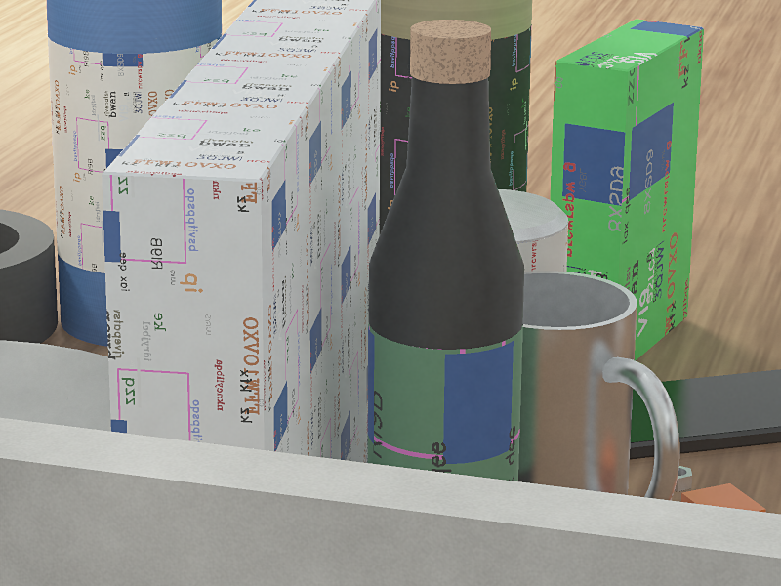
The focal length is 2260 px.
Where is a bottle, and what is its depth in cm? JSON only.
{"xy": [446, 278], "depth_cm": 84.4}
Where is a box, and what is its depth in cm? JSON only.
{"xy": [631, 164], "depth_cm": 109.7}
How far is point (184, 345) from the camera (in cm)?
75.2
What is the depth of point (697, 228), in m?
1.356
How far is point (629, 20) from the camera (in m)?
1.861
